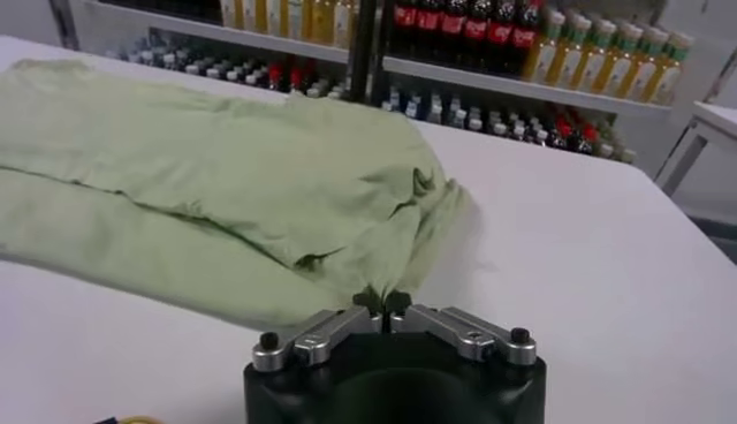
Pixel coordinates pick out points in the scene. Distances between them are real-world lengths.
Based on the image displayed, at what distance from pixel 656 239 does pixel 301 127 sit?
0.397 m

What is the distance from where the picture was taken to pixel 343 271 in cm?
27.8

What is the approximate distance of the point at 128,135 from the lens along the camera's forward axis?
15.59 inches

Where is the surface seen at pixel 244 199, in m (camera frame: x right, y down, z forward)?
(-0.109, -0.017, 0.329)

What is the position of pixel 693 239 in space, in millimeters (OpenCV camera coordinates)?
(338, 21, 394)

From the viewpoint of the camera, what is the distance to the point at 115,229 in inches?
11.38

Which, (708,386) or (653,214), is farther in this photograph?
(653,214)

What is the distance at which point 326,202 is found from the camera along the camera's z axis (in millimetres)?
337

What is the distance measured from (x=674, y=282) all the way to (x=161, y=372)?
0.404 metres

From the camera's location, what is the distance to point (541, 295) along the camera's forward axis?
0.294m

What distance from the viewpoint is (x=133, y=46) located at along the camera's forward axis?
137.3cm

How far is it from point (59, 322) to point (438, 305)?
0.239 meters

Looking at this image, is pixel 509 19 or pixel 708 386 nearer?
pixel 708 386

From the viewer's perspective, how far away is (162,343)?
22.4 centimetres

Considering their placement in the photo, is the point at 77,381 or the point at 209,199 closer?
the point at 77,381

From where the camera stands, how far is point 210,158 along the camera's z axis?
376 millimetres

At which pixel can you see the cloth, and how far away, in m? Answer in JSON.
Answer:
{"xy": [380, 271], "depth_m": 0.276}

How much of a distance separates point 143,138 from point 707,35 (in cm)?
141.8
